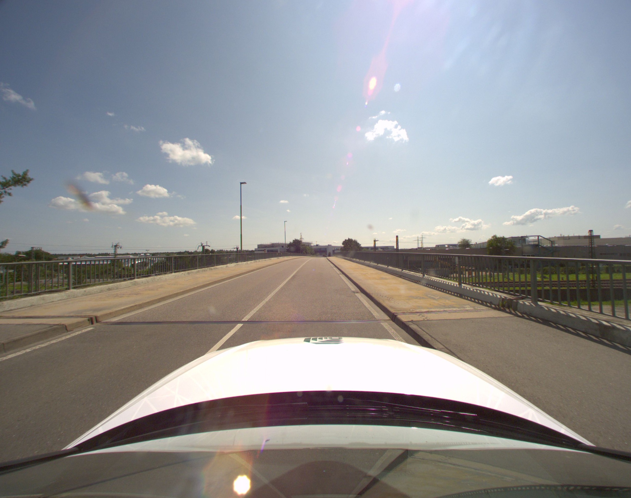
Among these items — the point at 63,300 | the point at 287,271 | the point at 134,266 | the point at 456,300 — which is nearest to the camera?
the point at 456,300

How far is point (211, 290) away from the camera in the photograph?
29.5ft

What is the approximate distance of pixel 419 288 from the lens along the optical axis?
796cm

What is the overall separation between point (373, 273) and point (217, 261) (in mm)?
11669

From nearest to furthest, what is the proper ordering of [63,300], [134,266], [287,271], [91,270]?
1. [63,300]
2. [91,270]
3. [134,266]
4. [287,271]

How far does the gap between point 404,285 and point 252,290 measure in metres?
5.72

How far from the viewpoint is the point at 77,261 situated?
24.7ft

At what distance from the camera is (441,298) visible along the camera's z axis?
20.4 feet

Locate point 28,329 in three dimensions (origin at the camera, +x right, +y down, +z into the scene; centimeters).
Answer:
(-515, 143, 417)

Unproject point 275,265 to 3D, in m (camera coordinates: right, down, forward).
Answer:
(-4.40, 1.76, 23.43)

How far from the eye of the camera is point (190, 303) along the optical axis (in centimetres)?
681

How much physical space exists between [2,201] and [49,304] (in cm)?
454

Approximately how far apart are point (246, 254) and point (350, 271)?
47.2ft

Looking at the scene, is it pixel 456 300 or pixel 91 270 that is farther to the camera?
pixel 91 270

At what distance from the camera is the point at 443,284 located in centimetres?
781

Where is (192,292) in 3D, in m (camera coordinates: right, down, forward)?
(-4.68, 1.64, 8.64)

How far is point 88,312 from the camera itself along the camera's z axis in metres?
5.27

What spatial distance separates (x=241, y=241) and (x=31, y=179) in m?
15.9

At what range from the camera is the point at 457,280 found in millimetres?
7418

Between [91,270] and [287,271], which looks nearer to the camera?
[91,270]

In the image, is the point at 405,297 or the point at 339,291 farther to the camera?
the point at 339,291

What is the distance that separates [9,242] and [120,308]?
7045 millimetres

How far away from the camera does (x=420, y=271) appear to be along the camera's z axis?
9871mm
